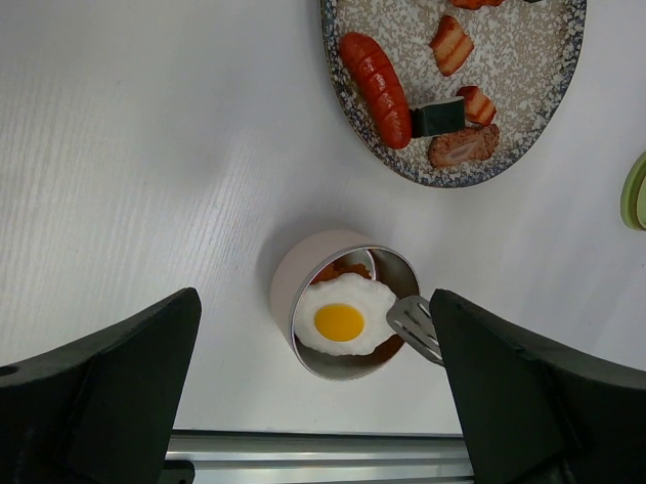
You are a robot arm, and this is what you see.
Operator: What's the z-distance of the spot at pixel column 216, row 156 from the camera? Use inches. Roughly is fine.
Robot: The range from the camera to the spot at pixel column 216, row 156 is 12 in.
Operator: By what amount is the spot at pixel column 587, row 236 deeper than the spot at pixel column 255, row 269? Use inches. Roughly is fine.
Robot: The camera's distance to the spot at pixel column 587, row 236 is greater than its distance to the spot at pixel column 255, row 269 by 7 in.
Operator: If you measured from the camera, would the spot at pixel column 349, row 225 or the spot at pixel column 460, row 264 be closer?
Robot: From the camera's viewpoint, the closer of the spot at pixel column 349, row 225 and the spot at pixel column 460, row 264 is the spot at pixel column 349, row 225.
Operator: Looking at this photo, is the spot at pixel column 185, row 353 farther from the camera than the spot at pixel column 345, row 377? (yes/no)
Robot: no
Operator: Let me check the distance from the spot at pixel column 460, row 264 to the spot at pixel column 345, row 377. Use inches. Roughly is fine.
Robot: The distance of the spot at pixel column 460, row 264 from the spot at pixel column 345, row 377 is about 7 in.
